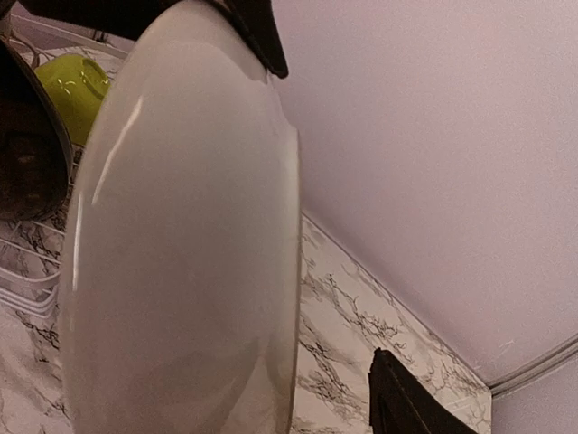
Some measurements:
Measured point to point, the surface at <314, 162> and the surface at <525, 66> are 14.1 inches apart.
The distance between the lens and the surface at <443, 58> is 13.7 inches.
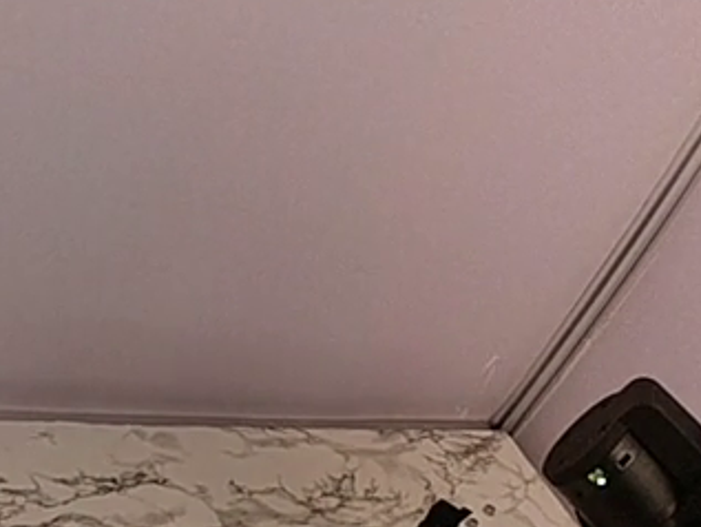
Measured point to point, the surface at <401, 114> and the surface at <456, 295> are 9.8 inches apart.
The distance between the lens and the surface at <301, 257> is 26.1 inches.
